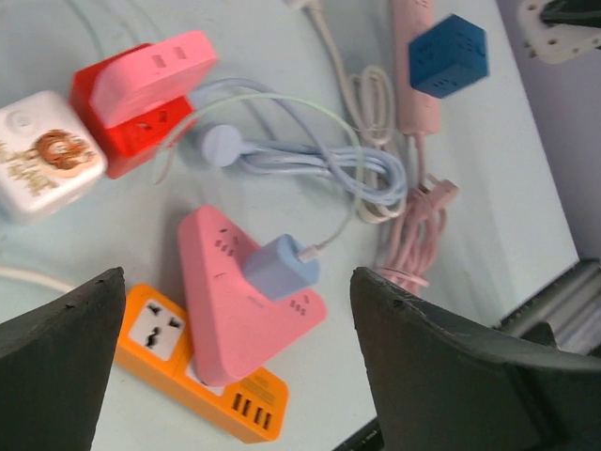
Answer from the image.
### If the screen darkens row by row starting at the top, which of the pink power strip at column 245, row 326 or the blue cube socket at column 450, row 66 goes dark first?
the blue cube socket

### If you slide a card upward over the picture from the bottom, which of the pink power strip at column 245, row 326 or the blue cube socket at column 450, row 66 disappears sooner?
the pink power strip

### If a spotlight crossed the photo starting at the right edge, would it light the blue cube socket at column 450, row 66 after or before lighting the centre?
before

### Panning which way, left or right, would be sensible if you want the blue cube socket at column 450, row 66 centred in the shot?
right

